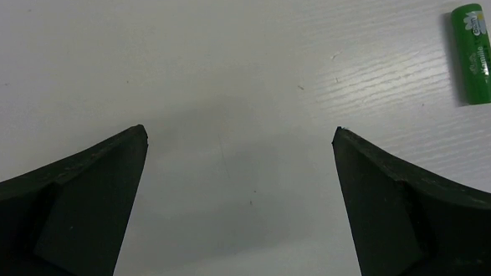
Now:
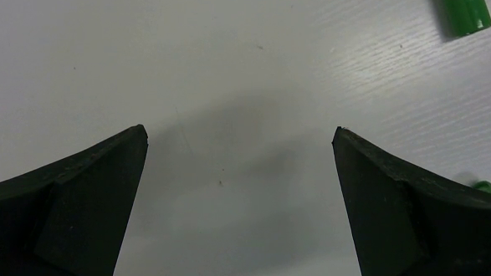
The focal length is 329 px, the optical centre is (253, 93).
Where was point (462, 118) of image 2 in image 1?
[467, 172]
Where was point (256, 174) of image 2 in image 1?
[284, 198]
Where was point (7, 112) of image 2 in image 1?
[57, 113]
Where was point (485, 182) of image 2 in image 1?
hidden
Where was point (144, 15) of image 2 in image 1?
[200, 44]
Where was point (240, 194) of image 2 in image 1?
[268, 214]
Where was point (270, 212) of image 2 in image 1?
[293, 234]
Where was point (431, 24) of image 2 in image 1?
[450, 90]
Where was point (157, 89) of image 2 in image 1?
[204, 111]
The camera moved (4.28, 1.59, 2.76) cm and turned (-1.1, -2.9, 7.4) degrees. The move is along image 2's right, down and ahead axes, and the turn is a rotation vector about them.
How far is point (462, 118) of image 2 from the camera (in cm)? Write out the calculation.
Same point in image 1: (467, 172)
Lens distortion: small
Without the rotation = (467, 172) rotated by (1.1, 2.9, -7.4) degrees = (499, 138)
Parallax in x = 499 - 462 = 37 px
Pixels from centre = 499 - 253 = 246 px
Depth = (focal length * move right - pixels from centre * move ahead) / parallax = (329 * 4.28 - 246 * 2.76) / 37 = (1408.12 - 678.96) / 37 = 729.16 / 37 = 19.7 cm
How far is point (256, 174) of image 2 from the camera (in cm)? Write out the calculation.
Same point in image 1: (284, 198)
Lens distortion: small
Without the rotation = (284, 198) rotated by (1.1, 2.9, -7.4) degrees = (314, 186)
Parallax in x = 314 - 256 = 58 px
Pixels from centre = 314 - 253 = 61 px
Depth = (focal length * move right - pixels from centre * move ahead) / parallax = (329 * 4.28 - 61 * 2.76) / 58 = (1408.12 - 168.36) / 58 = 1239.76 / 58 = 21.4 cm
